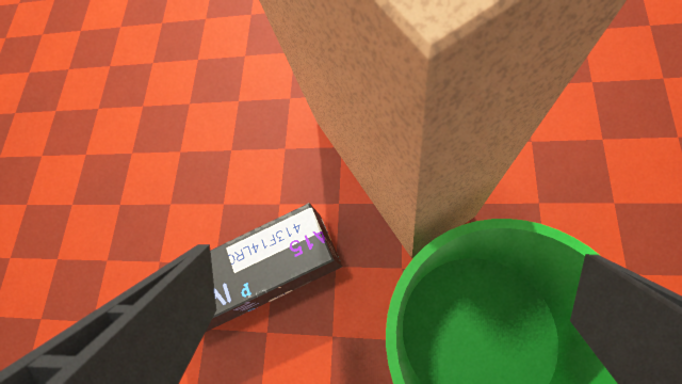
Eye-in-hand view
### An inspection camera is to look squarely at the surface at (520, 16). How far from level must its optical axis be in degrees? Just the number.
0

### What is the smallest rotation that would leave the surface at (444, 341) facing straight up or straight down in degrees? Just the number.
0

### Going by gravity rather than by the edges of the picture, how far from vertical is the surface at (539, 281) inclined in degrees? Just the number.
3

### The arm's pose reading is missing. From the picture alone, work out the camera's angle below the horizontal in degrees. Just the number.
70

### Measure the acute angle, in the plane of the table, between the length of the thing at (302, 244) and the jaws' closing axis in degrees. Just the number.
26

